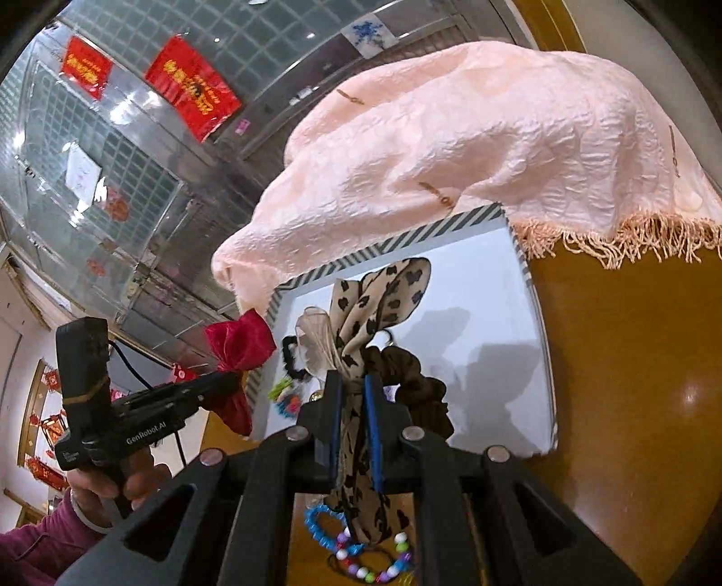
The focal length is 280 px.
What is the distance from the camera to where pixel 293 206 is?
35.3 centimetres

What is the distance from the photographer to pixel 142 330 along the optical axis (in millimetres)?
1856

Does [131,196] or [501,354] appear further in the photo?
[131,196]

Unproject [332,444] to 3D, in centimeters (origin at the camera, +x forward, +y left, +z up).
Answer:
(7.8, 0.5, -4.2)

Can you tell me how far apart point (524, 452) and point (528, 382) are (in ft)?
0.176

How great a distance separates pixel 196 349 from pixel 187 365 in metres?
0.708

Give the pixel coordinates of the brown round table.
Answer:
(632, 360)

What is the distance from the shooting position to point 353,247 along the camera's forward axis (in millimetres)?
385

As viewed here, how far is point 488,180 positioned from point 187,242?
101.8 cm

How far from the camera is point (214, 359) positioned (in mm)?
2037

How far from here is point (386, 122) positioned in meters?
0.330

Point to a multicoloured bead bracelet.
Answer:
(379,568)

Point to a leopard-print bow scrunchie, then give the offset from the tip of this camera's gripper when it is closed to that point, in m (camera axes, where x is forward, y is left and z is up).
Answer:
(379, 293), offset (0.010, -0.014, 0.044)

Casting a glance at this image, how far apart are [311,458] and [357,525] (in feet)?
0.225

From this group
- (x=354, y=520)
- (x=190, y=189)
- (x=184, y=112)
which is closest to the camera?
(x=354, y=520)

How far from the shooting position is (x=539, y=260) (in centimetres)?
21.8

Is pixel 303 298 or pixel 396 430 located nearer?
pixel 396 430

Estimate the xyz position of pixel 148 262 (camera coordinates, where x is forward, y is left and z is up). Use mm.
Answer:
(1033, 942, 215)

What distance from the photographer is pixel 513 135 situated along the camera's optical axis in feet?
0.563

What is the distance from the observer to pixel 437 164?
254 millimetres

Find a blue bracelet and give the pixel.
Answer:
(323,525)
